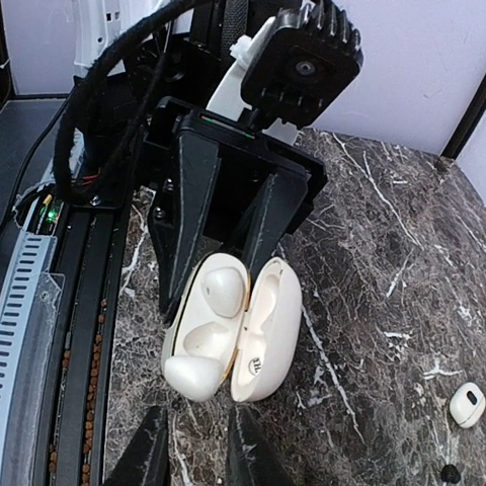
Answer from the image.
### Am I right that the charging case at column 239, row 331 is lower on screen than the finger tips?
no

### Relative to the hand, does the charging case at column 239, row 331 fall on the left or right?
right

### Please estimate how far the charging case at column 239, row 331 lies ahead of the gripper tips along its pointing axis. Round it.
0.03 m

